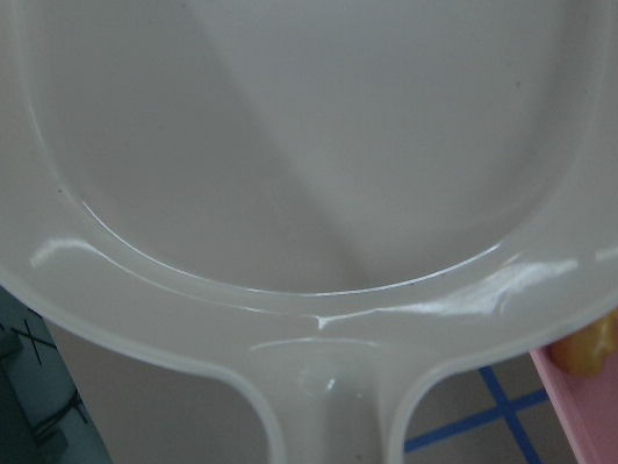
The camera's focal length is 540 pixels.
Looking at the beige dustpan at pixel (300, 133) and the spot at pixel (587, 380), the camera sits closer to the beige dustpan at pixel (300, 133).
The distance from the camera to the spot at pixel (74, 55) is 7.0 inches.
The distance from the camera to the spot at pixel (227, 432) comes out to 20.8 inches.
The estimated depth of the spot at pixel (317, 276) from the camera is 6.9 inches.
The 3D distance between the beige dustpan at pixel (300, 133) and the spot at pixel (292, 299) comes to 2.2 inches.
